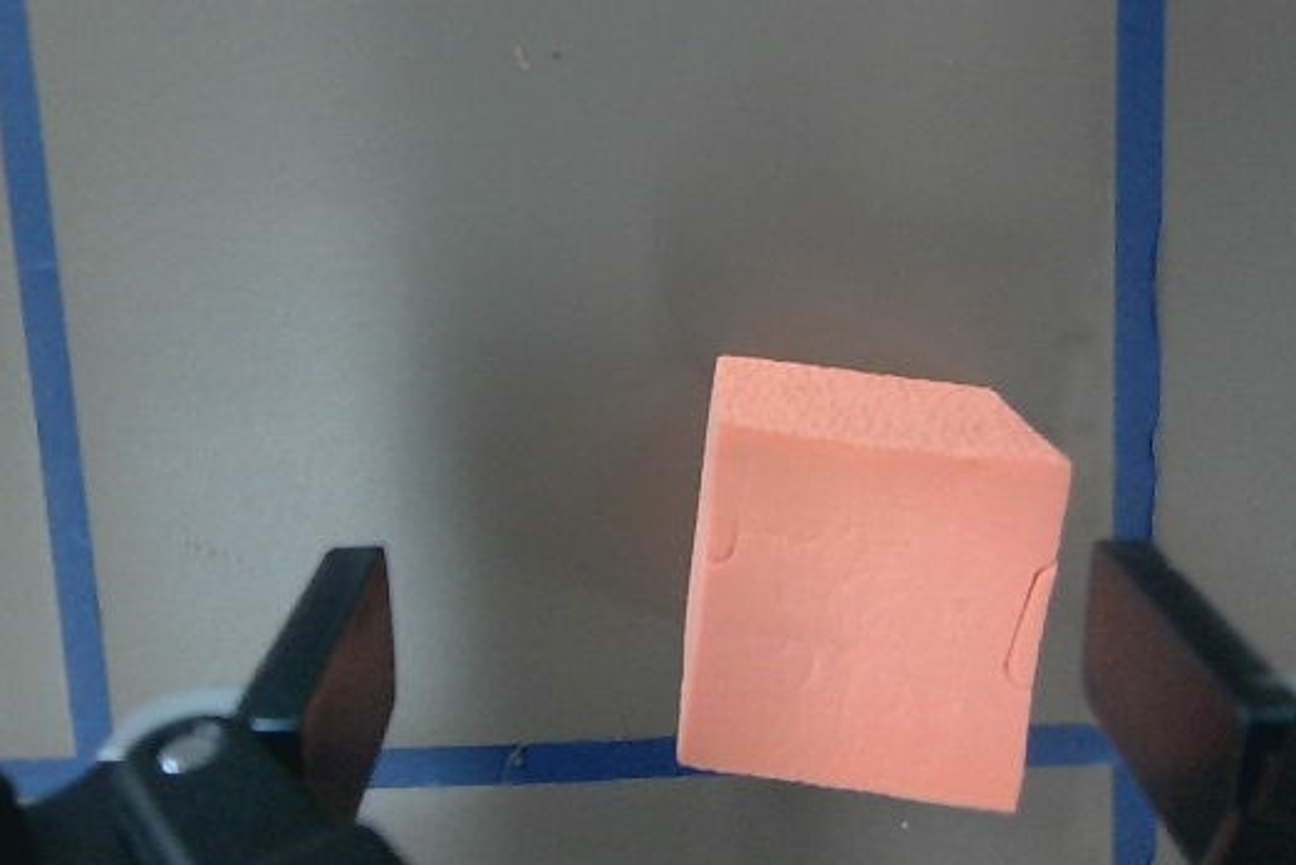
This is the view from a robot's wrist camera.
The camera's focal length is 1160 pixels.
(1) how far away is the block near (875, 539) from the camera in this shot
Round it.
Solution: 0.20 meters or so.
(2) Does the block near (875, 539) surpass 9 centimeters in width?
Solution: Nope
